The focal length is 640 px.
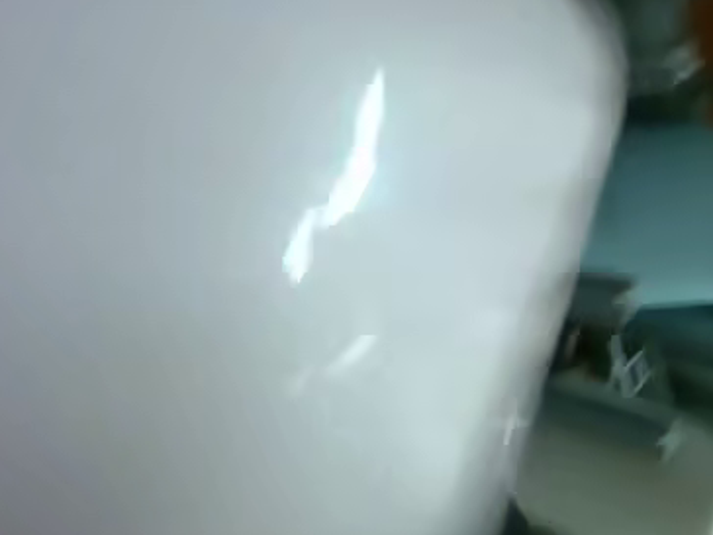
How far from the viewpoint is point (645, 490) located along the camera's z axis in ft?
0.662

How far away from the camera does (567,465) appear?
224 millimetres

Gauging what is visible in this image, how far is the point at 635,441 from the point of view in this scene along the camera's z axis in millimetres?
211

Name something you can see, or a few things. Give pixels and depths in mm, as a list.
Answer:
- light-blue cup (700, 220): 188 mm
- small white cup (670, 504): 194 mm

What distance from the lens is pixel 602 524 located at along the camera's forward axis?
0.693 feet

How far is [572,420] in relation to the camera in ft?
0.753

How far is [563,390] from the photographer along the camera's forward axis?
0.783ft

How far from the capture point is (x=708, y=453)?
196 mm

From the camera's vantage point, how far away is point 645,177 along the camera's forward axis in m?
0.202
